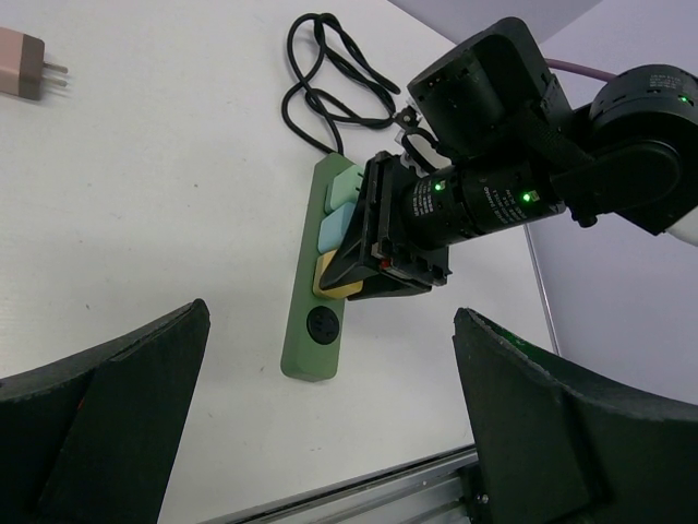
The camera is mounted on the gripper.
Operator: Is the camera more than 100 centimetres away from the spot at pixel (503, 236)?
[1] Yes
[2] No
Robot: 2
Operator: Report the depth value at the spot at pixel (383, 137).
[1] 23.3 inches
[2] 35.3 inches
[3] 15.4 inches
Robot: 1
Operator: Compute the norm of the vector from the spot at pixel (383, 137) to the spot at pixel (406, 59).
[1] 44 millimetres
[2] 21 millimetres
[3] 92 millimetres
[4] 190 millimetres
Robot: 4
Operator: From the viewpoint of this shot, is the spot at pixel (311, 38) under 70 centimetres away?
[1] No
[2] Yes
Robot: 2
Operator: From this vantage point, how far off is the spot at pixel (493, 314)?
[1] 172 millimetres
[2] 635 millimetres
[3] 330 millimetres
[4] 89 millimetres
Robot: 2
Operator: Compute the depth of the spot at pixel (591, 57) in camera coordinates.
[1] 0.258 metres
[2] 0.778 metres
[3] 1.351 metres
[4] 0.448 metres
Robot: 2
